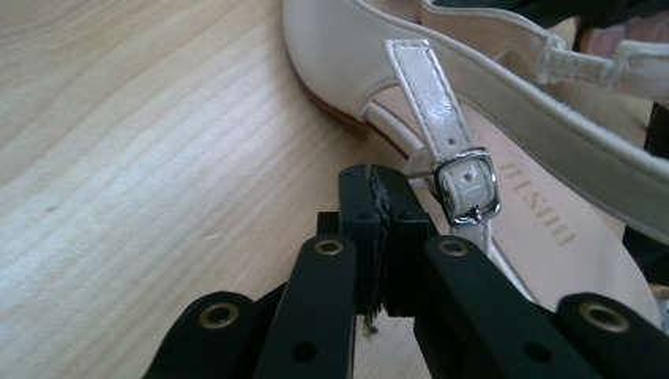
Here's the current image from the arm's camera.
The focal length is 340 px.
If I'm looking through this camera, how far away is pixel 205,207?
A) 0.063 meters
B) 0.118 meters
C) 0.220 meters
B) 0.118 meters
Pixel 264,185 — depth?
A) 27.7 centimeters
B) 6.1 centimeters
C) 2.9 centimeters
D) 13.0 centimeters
D) 13.0 centimeters
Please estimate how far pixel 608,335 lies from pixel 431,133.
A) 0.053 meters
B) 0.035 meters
A) 0.053 meters
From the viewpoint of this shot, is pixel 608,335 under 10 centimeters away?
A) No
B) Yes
B) Yes
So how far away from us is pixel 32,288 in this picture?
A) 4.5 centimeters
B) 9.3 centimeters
B) 9.3 centimeters
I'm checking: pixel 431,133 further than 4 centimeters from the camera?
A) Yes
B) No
A) Yes
